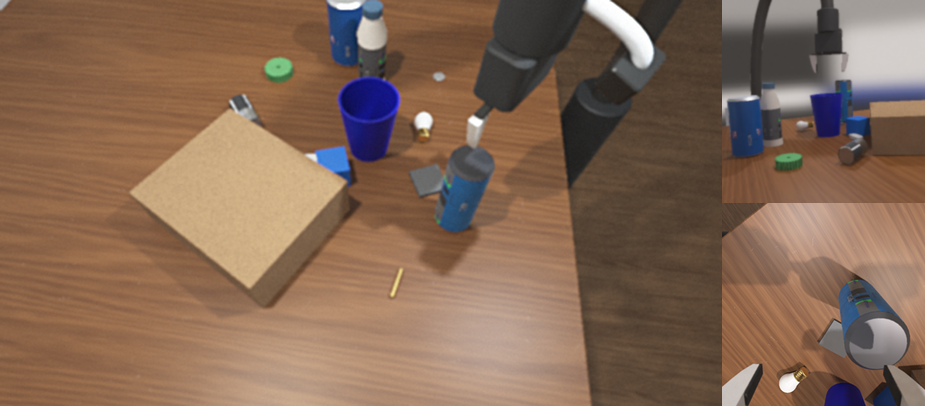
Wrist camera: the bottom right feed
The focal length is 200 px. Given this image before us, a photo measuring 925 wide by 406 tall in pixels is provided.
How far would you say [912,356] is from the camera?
0.315 m

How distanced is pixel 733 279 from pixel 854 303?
18.5 cm

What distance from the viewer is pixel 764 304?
29.7cm

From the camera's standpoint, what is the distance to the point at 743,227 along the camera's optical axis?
264 millimetres

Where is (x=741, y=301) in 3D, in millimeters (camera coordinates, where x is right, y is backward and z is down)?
(-119, -296, -5)

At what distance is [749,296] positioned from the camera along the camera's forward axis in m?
0.293

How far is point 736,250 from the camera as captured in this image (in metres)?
0.274

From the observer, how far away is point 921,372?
31.4 cm

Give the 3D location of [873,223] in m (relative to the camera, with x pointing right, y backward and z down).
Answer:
(0.063, -0.258, -0.102)

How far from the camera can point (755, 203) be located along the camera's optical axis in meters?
1.108

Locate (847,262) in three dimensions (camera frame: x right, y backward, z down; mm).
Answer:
(32, -274, -57)

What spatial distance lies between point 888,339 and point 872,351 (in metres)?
0.016

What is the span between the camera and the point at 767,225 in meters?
0.263

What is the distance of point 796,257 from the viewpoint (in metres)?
0.274
